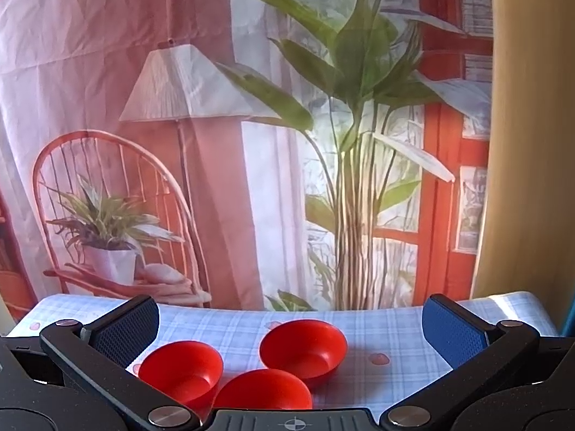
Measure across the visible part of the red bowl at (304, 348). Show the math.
Actual span ≈ 10.7 cm
Edges: (270, 331), (338, 365)
Apparent span = √((338 - 270)² + (365 - 331)²) = 76 px
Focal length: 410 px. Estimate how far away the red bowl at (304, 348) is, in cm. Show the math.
Distance = focal length · actual span / apparent span = 410 · 10.7 / 76 = 57.7 cm
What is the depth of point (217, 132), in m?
0.656
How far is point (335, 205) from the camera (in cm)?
67.1
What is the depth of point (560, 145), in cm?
56.4
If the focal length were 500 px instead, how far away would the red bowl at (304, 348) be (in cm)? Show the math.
Distance = focal length · actual span / apparent span = 500 · 10.7 / 76 = 70.4 cm
